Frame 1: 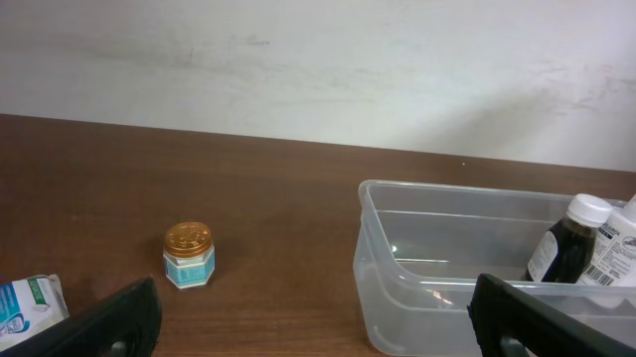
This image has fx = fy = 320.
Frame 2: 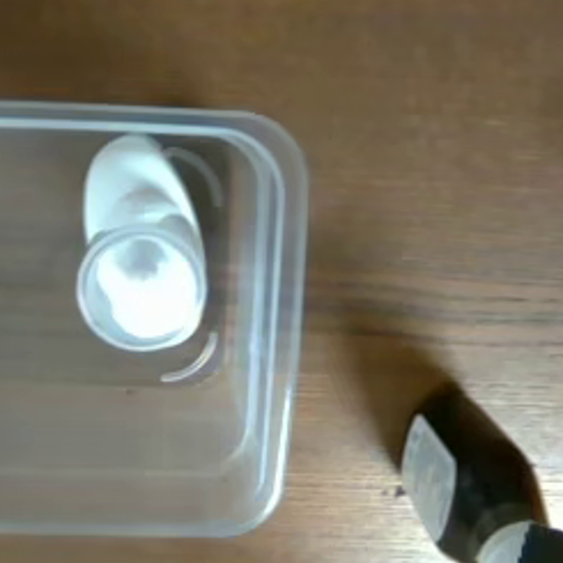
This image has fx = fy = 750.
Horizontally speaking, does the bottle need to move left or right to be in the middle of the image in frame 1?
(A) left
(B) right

A

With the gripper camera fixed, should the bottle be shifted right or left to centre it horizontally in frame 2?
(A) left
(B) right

B

